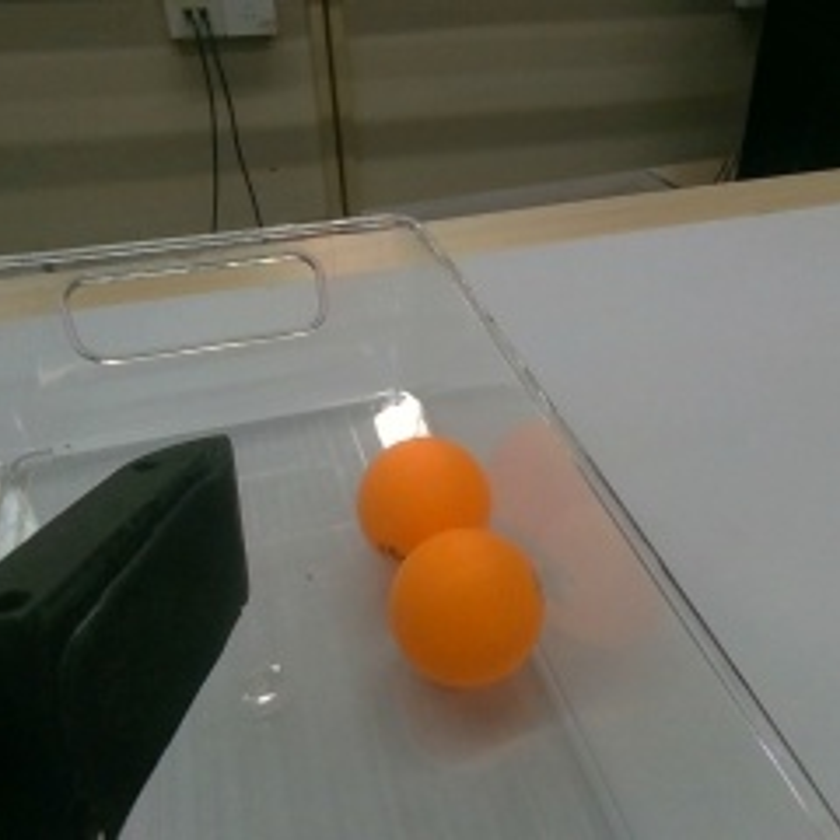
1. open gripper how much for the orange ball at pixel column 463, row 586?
Approximately 3.7 cm.
